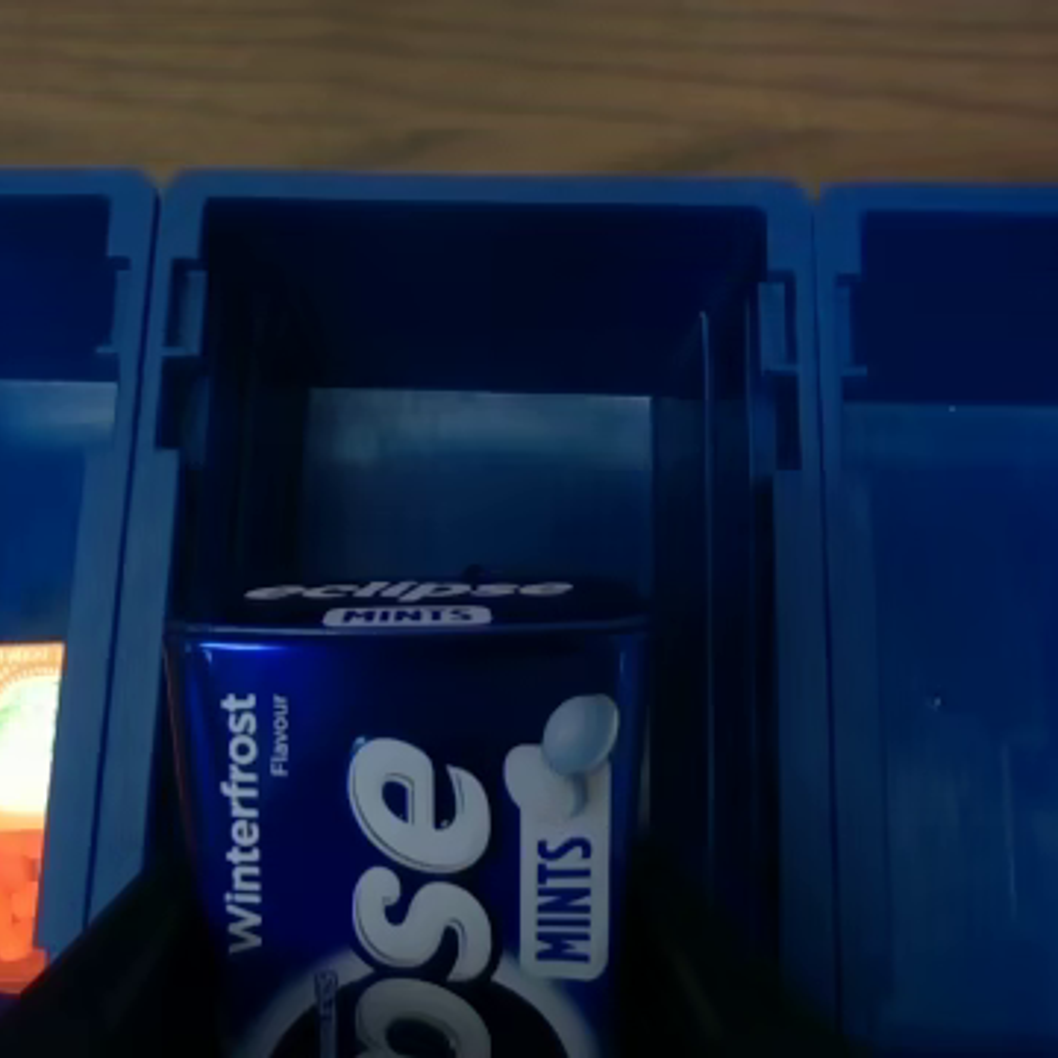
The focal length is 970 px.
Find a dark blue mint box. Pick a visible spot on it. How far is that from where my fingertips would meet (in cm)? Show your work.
Where the fingertips would meet: at (441, 834), depth: about 9.9 cm
Dark blue mint box: at (401, 853), depth: about 7.5 cm
Forward = object depth - fingertip depth = 7.5 - 9.9 = -2.4 cm
Right of the fingertips: about -0.3 cm
Down from the fingertips: about -0.6 cm
Total distance = sqrt(forward^2 + right^2 + down^2) = sqrt((-2.4)^2 + (-0.3)^2 + (-0.6)^2) = 2.5 cm
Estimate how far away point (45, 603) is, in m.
0.217
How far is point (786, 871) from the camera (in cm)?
12.7
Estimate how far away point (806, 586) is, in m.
0.134
